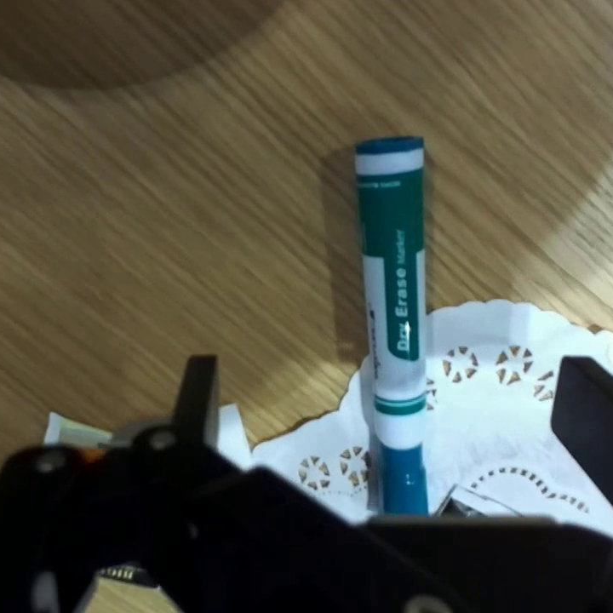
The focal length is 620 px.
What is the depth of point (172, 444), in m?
0.11
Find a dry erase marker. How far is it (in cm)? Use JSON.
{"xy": [388, 160], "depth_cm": 16.8}
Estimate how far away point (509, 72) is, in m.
0.18
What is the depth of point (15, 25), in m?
0.18
